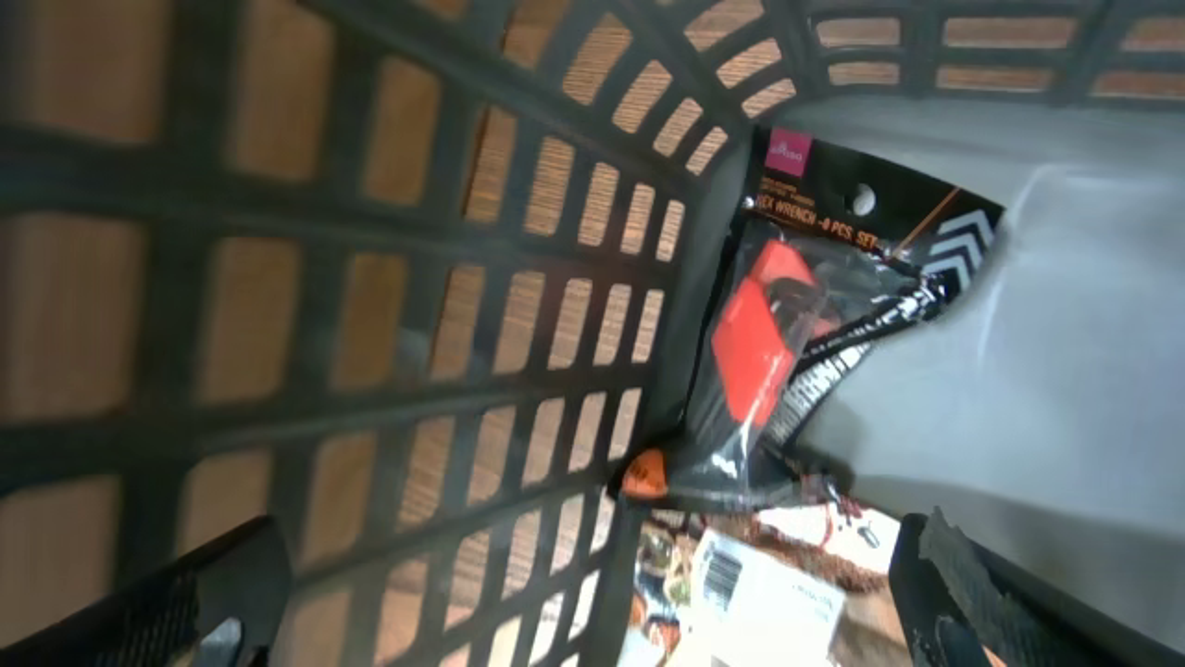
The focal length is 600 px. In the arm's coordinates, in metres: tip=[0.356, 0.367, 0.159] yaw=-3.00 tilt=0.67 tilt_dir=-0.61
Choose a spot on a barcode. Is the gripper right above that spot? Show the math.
Barcode: pixel (723, 573)
Spot straight below the gripper: (760, 441)
Gap right in the picture ≈ -0.015 m
Gap up in the picture ≈ -0.050 m
Picture right, in the arm's axes = (cos(yaw), sin(yaw)) = (cos(-3.00), sin(-3.00)) = (-0.990, -0.141)
Picture up, in the arm's axes = (-sin(yaw), cos(yaw)) = (0.141, -0.990)
Move = gap right × picture right + gap up × picture up = -0.015 × (-0.990, -0.141) + (-0.050) × (0.141, -0.990) = (0.008, 0.052) m
New position = tip + move = (0.356, 0.367) + (0.008, 0.052) = (0.364, 0.419) m
Distance to move = √(0.008² + 0.052²) = 0.053 m
Lined up (within 0.02 m)? 0.053 ≥ 0.02, so no
